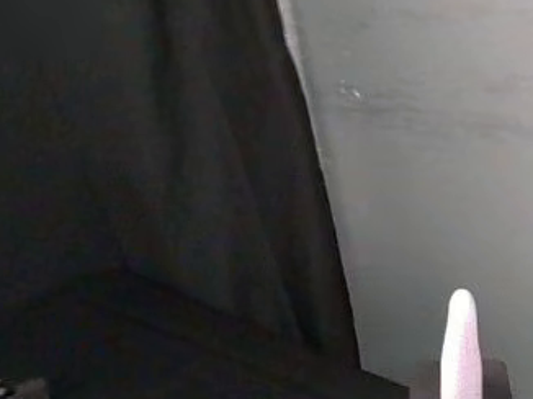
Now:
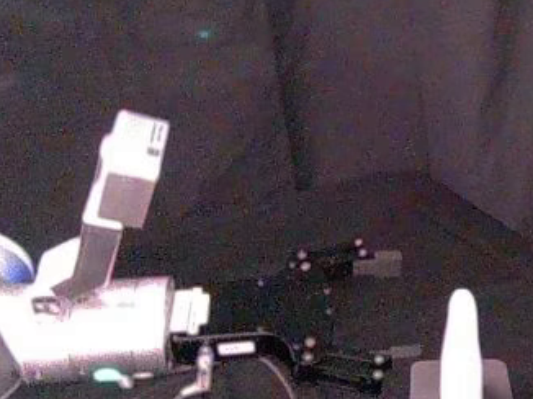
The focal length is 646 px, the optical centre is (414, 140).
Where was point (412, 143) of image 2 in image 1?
[101, 241]
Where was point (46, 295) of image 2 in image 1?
out of view
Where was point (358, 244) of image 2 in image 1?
out of view
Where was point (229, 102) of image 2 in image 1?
out of view
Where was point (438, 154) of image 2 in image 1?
[133, 246]
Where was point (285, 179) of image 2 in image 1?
out of view
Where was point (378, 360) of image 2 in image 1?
out of view
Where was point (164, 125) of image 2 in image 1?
out of view
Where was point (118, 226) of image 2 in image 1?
out of view
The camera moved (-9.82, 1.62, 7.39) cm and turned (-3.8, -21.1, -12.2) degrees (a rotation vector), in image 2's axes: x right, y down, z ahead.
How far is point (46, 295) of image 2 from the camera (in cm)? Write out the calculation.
Same point in image 1: out of view, so can't triangulate
Depth ≈ 35.0 cm
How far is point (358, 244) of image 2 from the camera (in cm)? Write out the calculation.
Same point in image 1: out of view, so can't triangulate
Depth ≈ 45.9 cm
